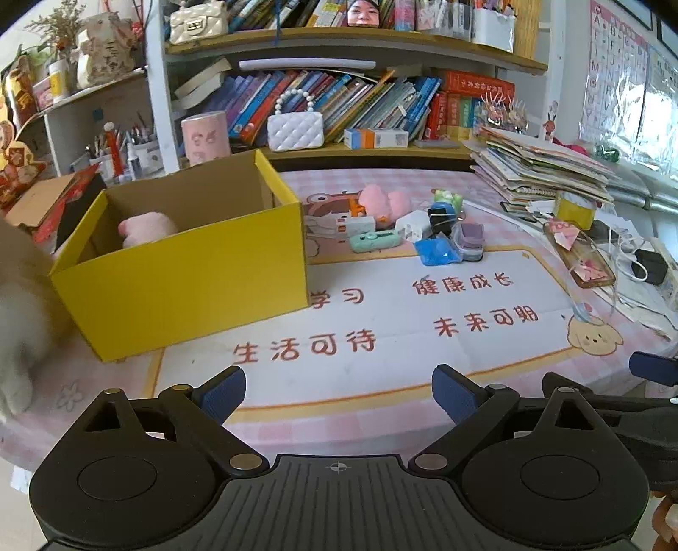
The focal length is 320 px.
| Euclidean distance the spot at 351,108 to the spot at 415,109 (millimeters) | 166 |
| measured depth of the spot at 389,213 (millimeters) | 436 |
| deeper object, the spot at 562,196 vs the spot at 415,109 | spot at 415,109 |
